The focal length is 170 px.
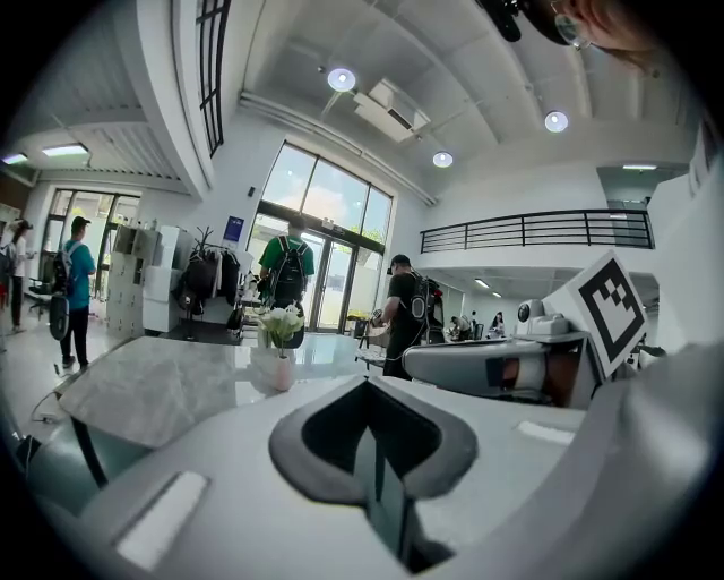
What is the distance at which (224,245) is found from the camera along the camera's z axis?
2654 millimetres

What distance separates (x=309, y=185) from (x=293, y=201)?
593 millimetres

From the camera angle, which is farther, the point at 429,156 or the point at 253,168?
the point at 429,156

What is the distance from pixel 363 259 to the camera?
4675 mm

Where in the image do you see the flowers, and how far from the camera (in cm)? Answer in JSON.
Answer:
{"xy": [279, 324], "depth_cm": 54.0}

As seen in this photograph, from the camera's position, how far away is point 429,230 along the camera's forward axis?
203.88 inches

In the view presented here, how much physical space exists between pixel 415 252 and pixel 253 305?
4.769 metres

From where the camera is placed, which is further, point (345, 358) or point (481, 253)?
point (481, 253)

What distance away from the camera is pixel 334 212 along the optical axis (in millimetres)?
4116

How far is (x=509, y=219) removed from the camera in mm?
3334

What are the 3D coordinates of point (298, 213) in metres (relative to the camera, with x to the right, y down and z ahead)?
(-1.521, -1.820, 3.628)

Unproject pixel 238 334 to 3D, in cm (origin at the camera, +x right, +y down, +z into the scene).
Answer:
(-216.8, 74.5, 252.4)

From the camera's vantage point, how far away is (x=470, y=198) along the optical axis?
4207mm

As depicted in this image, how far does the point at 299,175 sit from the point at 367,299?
12.192 ft

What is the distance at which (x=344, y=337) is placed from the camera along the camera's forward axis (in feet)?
13.848

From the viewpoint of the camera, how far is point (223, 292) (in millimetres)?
2482

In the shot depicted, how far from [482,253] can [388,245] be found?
257.8 cm

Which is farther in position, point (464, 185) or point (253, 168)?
point (464, 185)
